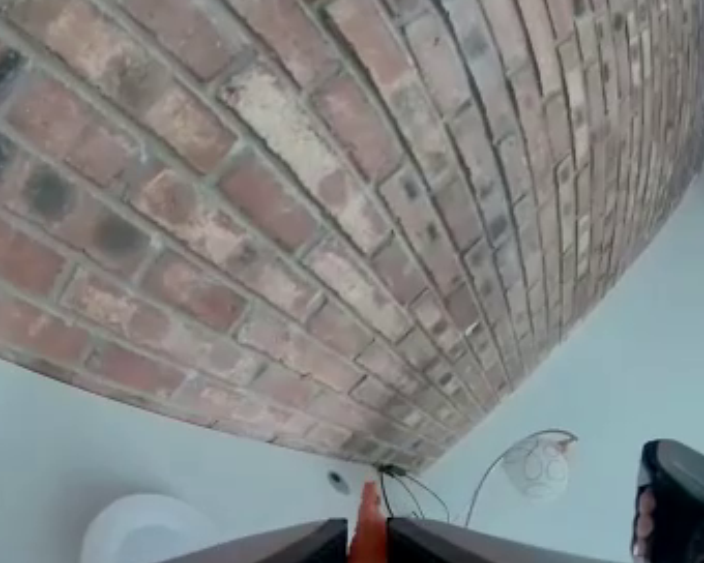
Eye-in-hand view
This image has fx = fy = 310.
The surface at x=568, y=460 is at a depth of 44.6 cm.
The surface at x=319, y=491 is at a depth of 44.6 cm.
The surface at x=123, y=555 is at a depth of 15.5 cm.
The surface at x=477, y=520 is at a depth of 74.7 cm.
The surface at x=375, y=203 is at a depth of 36.5 cm.
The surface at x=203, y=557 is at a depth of 6.0 cm.
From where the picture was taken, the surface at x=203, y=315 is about 32.1 cm away.
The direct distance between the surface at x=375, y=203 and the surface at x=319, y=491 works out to 45.5 cm.
